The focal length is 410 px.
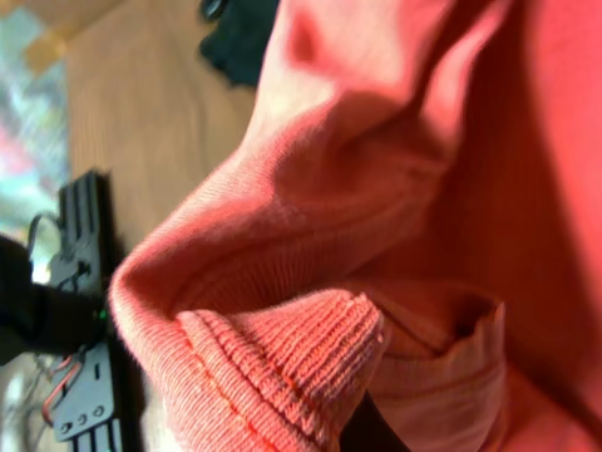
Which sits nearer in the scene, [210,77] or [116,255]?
[116,255]

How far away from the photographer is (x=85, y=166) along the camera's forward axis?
55.9cm

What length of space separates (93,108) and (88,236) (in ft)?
0.804

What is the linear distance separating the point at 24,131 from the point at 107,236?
18.08 inches

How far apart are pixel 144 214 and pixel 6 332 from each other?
0.191 metres

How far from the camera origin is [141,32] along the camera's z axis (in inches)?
24.92

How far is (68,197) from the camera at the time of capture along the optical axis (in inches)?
19.97

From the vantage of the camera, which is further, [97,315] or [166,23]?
[166,23]

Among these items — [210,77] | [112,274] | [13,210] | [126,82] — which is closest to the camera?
[112,274]

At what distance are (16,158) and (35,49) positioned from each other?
20.7 centimetres

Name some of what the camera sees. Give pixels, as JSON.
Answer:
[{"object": "ribbed coral cloth", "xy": [287, 352]}]

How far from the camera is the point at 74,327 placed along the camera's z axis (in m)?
0.381

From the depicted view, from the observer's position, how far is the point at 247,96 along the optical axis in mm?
483

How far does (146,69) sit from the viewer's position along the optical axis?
1.935ft

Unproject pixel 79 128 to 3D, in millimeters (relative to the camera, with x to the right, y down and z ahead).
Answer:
(-325, -143, 601)

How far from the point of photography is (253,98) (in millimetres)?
479

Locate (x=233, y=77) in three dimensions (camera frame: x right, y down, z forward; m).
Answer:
(-0.079, -0.177, 0.483)

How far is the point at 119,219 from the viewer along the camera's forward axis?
492 millimetres
